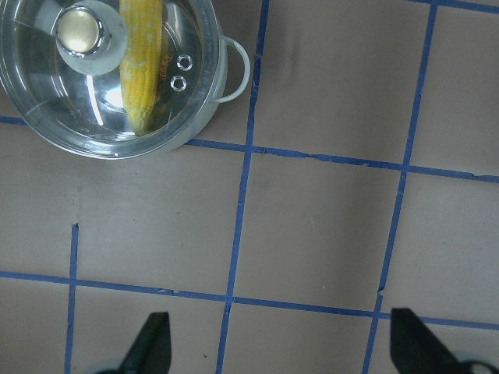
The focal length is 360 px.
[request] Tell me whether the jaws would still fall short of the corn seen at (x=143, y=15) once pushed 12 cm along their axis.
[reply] Yep
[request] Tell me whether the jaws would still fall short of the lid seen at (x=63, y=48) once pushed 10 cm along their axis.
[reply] Yep
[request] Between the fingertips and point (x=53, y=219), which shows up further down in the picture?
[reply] The fingertips
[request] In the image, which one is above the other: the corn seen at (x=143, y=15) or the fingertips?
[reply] The corn seen at (x=143, y=15)
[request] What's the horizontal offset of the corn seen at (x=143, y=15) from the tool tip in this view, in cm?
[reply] Left: 13.6 cm
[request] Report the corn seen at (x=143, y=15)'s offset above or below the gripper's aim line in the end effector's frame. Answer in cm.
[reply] Up: 22.4 cm
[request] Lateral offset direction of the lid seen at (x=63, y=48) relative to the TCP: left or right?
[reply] Left
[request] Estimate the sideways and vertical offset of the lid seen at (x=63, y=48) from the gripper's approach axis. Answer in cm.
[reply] Left: 18.2 cm; up: 16.4 cm
